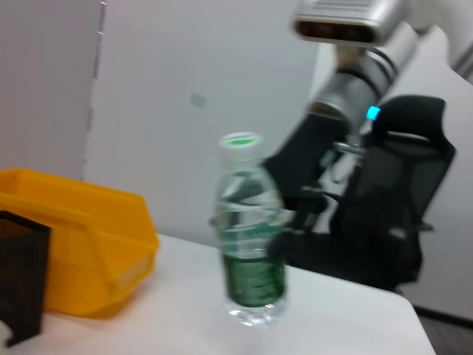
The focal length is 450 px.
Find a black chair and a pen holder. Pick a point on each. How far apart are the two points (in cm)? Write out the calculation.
Black chair: pixel (400, 200), depth: about 212.8 cm
Pen holder: pixel (18, 277), depth: about 41.1 cm
Difference in the image plane: about 98.4 cm
Depth difference = 212.8 - 41.1 = 171.7 cm
Straight-line distance = sqrt(difference in the image plane^2 + depth difference^2) = sqrt(98.4^2 + 171.7^2) = 197.9 cm
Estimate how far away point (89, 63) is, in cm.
82.1
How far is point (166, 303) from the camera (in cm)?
56.9
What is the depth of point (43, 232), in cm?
42.2
